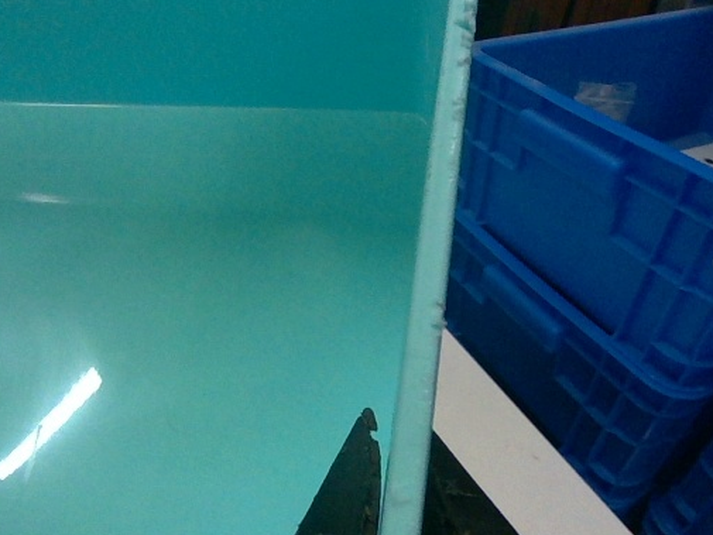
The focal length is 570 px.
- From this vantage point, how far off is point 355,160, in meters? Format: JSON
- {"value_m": 0.177}
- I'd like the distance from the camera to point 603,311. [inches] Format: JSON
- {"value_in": 18.0}
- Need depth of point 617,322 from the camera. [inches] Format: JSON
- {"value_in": 17.7}
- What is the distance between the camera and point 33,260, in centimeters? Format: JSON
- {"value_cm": 18.3}
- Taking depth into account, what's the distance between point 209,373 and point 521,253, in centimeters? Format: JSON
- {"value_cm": 41.7}
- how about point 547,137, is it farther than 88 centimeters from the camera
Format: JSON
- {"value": false}
